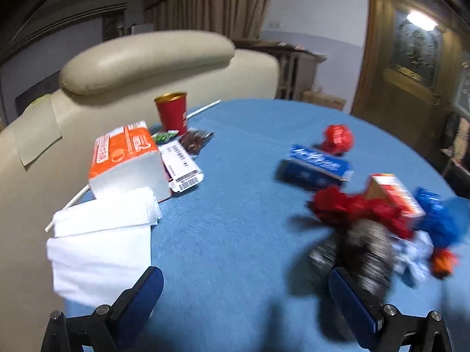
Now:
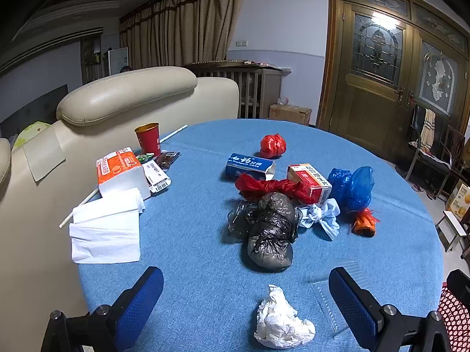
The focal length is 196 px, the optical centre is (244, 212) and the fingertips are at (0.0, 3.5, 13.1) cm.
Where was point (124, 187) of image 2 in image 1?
[128, 184]
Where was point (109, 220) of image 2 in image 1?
[103, 239]
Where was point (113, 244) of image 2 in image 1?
[109, 281]
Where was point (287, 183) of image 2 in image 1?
[381, 205]
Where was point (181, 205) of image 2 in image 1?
[220, 219]
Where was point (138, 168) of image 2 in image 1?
[152, 154]
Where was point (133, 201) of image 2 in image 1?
[143, 210]
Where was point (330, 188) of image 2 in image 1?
[423, 218]
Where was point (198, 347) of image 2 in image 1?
out of view
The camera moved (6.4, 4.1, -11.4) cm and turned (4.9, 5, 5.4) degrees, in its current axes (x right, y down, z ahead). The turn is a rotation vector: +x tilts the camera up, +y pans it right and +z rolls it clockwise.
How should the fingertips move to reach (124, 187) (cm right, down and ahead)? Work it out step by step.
Same point in image 1: (128, 184)
Lens distortion: too large to triangulate
Estimated depth: about 28.5 cm
Right of the camera: about -20.4 cm
Down from the camera: about -4.3 cm
From the fingertips = (right, down, depth) - fingertips = (-20.4, -4.3, 28.5) - (0.0, 3.5, 13.1) = (-20.4, -7.8, 15.4) cm
Between the fingers? no
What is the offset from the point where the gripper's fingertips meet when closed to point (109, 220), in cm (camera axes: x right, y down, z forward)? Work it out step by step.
Same point in image 1: (103, 239)
Lens distortion: too large to triangulate
Estimated depth: about 25.2 cm
Right of the camera: about -21.0 cm
Down from the camera: about 1.2 cm
From the fingertips = (right, down, depth) - fingertips = (-21.0, 1.2, 25.2) - (0.0, 3.5, 13.1) = (-21.0, -2.3, 12.1) cm
Between the fingers? no
